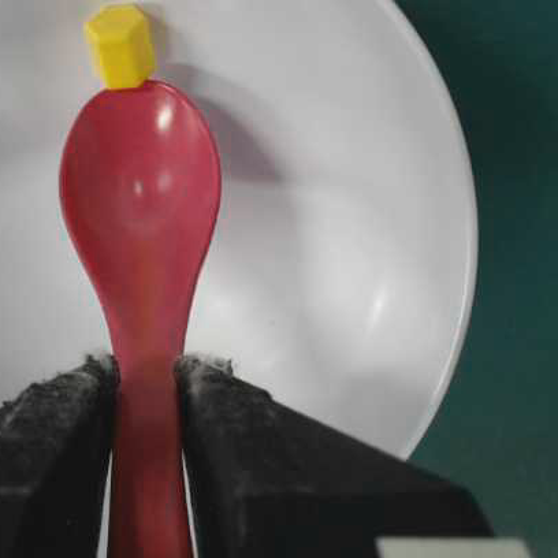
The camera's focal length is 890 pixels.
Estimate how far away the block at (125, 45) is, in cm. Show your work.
Real span ≈ 1.4 cm
Edges: (91, 51), (153, 41)
Span in the image = √((153 − 91)² + (51 − 41)²) = 63 px
Depth = focal length × real span ÷ span in the image = 890 × 1.4 ÷ 63 = 19.8 cm
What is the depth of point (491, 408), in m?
0.238
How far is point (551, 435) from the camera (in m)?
0.235
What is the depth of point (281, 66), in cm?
21.0
